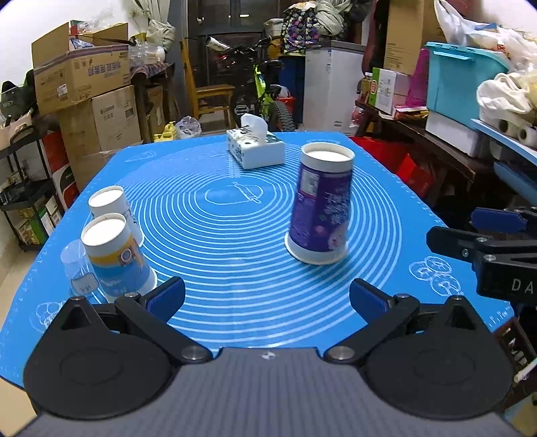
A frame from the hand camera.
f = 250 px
Switching sharp focus from the tall purple paper cup to the bicycle, should the focus distance move nearer or farther?
[A] farther [B] nearer
A
If someone denied that the bicycle is farther from the camera than the tall purple paper cup, would they be wrong or right?
[A] right [B] wrong
B
